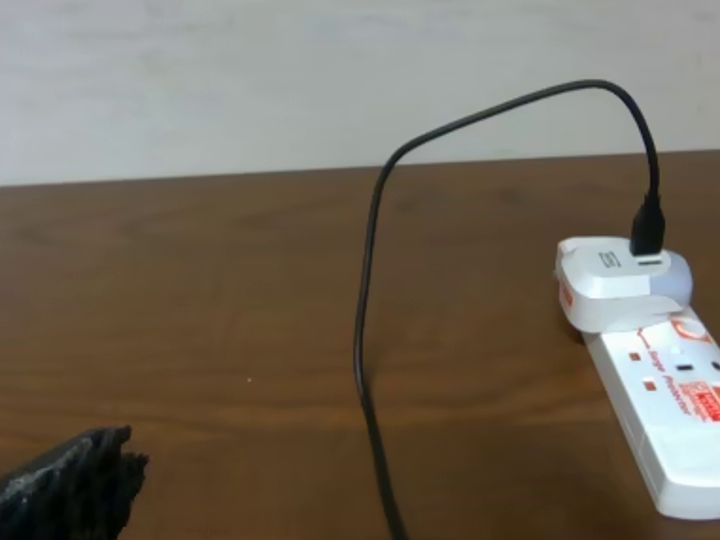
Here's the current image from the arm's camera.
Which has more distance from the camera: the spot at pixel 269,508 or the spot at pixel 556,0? spot at pixel 556,0
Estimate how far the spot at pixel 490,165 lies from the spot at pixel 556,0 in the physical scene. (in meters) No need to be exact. 0.16
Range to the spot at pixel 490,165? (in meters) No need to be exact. 0.59
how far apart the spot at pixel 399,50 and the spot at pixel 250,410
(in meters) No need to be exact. 0.36
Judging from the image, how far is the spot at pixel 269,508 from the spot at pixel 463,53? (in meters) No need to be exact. 0.43
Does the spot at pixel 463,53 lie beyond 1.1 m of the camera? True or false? False.
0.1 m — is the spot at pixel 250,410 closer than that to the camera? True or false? False.
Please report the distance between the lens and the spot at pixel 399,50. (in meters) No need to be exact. 0.55
